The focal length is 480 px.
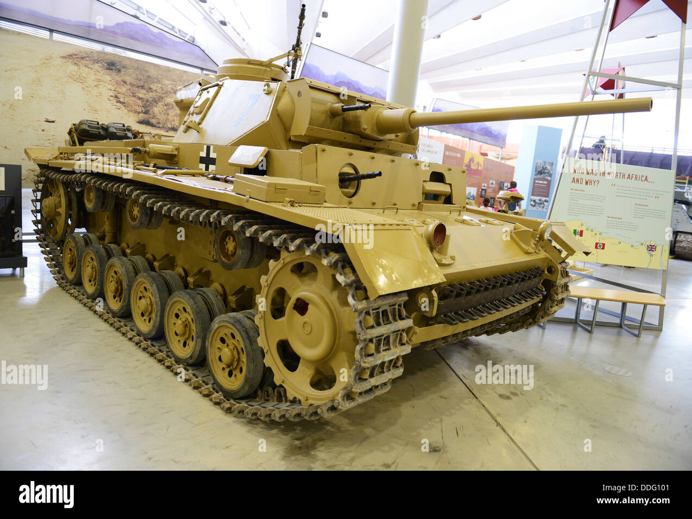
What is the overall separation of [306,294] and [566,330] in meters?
5.68

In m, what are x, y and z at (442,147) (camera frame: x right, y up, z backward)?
(2.29, 2.65, -11.41)

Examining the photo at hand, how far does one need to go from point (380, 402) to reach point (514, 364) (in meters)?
2.18

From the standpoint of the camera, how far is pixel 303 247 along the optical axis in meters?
3.27

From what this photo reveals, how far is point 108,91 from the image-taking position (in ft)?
33.5

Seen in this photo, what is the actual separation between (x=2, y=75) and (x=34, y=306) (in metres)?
5.31

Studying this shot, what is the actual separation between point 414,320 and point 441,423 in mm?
1068

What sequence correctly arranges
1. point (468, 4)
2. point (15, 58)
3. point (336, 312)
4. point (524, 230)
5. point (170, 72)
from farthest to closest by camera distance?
1. point (468, 4)
2. point (170, 72)
3. point (15, 58)
4. point (524, 230)
5. point (336, 312)

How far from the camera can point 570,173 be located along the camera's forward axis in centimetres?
741

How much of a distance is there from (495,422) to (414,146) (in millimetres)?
3469

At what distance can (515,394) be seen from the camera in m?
4.91

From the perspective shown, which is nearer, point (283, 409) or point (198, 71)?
point (283, 409)

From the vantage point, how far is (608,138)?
48.9ft

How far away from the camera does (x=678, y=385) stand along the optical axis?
5.52 m

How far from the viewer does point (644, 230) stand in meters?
7.34

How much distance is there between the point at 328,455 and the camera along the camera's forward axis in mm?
3496

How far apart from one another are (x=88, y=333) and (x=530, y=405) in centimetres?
478

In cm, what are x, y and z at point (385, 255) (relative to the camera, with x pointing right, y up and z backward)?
(25, 3, -307)

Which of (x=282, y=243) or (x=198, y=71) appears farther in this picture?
(x=198, y=71)

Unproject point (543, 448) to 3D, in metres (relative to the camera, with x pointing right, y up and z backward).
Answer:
(1.59, -1.52, -3.89)

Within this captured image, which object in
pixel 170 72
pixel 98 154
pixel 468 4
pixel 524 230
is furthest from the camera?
pixel 468 4

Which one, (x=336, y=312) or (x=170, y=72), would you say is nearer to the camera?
(x=336, y=312)

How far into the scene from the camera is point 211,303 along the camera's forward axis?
14.9 ft
